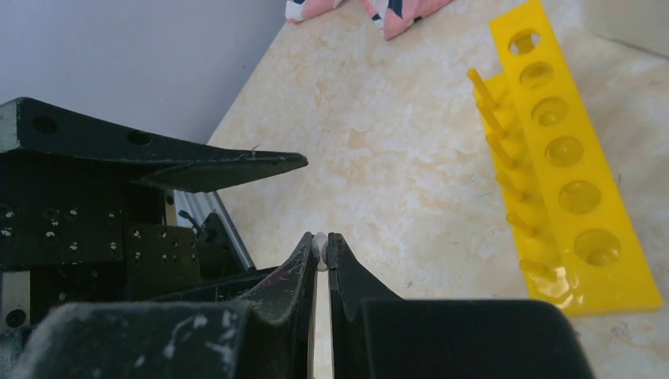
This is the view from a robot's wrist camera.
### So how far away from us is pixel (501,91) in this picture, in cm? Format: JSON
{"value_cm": 33.7}

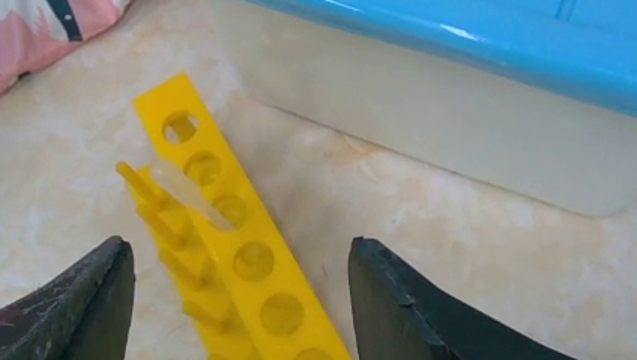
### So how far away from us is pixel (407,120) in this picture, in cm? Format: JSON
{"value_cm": 39.6}

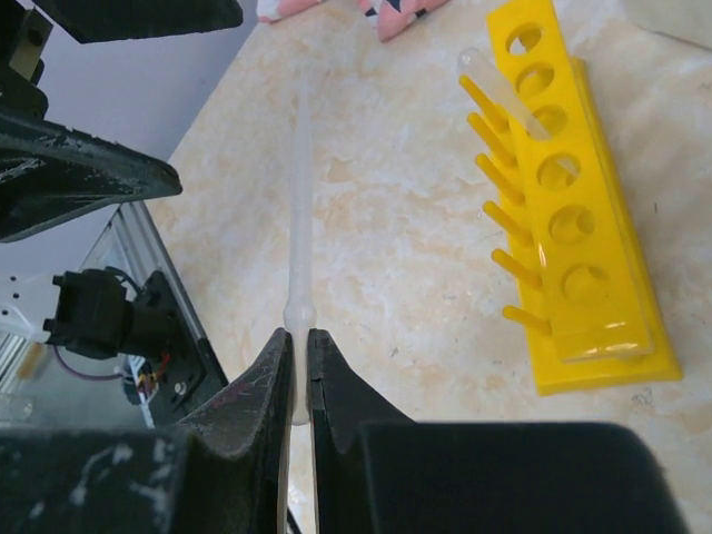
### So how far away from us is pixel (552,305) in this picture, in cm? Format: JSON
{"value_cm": 24.5}

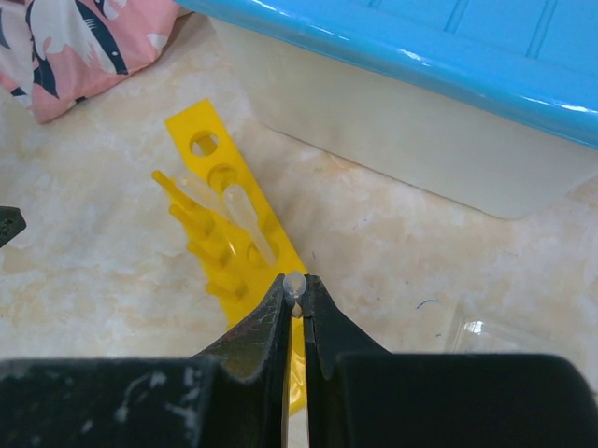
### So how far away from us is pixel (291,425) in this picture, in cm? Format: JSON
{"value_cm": 31.8}

